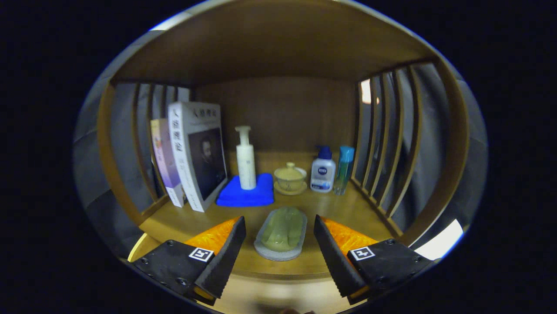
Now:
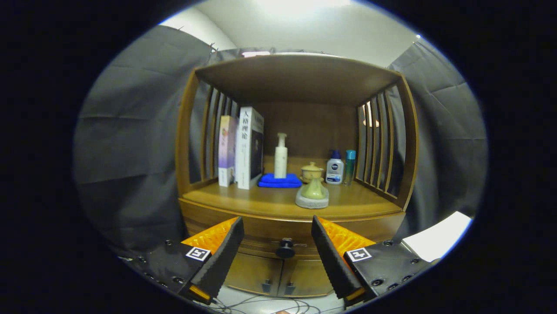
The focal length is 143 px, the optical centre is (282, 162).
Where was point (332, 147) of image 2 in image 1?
[321, 138]
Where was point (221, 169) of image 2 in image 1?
[168, 188]
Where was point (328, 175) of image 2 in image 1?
[313, 181]
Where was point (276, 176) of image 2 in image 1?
[242, 185]
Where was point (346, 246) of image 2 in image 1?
on the gripper
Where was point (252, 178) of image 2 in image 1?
[206, 197]
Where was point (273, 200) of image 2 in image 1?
hidden
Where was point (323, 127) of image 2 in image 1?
[308, 110]
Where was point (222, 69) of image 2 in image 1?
[142, 63]
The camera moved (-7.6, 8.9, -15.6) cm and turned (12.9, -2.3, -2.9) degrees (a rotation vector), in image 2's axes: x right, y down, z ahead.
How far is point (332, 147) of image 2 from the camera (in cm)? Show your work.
Match in image 1: (321, 138)
Lens distortion: small
Corrected for the turn = (321, 138) rotated by (-12.9, 2.3, 2.9) degrees = (327, 172)
Shift in y = 172 - 147 = 25 px
Pixels from centre = 172 - 162 = 10 px
Depth = (focal length * move down - pixels from centre * move ahead) / shift = (143 * 8.9 - 10 * (-15.6)) / 25 = (1272.7 - (-156)) / 25 = 1428.7 / 25 = 57.1 cm
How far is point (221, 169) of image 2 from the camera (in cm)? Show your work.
Match in image 1: (168, 188)
Lens distortion: too large to triangulate
Estimated depth: about 39.2 cm
